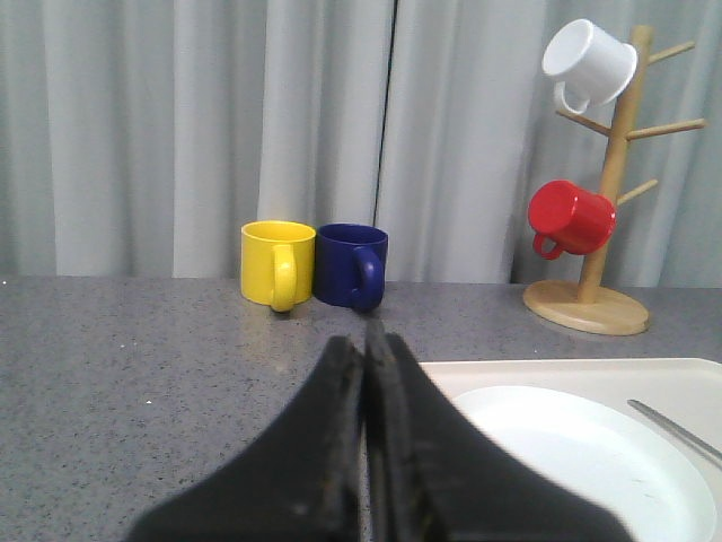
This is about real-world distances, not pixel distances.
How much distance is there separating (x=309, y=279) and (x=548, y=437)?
32.7 centimetres

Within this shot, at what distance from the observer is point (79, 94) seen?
631 mm

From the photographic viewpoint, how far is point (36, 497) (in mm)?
340

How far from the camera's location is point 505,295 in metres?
0.741

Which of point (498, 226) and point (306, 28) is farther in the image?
point (498, 226)

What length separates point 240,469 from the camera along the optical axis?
0.220ft

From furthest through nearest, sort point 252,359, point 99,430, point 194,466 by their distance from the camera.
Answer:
point 252,359
point 99,430
point 194,466

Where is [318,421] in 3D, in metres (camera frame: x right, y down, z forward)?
(-0.006, 0.026, 0.081)

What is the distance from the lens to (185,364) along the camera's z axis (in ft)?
1.659

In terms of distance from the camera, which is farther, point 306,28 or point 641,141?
point 641,141

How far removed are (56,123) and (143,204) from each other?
13.2 cm

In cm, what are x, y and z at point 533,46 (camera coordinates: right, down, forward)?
(20.8, -24.3, 67.9)

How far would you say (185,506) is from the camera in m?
0.058

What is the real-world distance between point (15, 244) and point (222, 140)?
0.953ft

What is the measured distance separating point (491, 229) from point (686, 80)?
0.324 metres

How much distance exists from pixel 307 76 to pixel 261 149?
106 mm

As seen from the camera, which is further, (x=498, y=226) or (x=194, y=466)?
(x=498, y=226)

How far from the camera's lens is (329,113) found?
68.9 centimetres

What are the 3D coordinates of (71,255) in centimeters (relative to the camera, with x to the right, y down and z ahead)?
(-35.5, 1.2, 68.2)

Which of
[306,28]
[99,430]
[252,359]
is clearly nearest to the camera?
[99,430]

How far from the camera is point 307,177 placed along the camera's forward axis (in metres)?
0.707

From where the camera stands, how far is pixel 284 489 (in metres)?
0.062
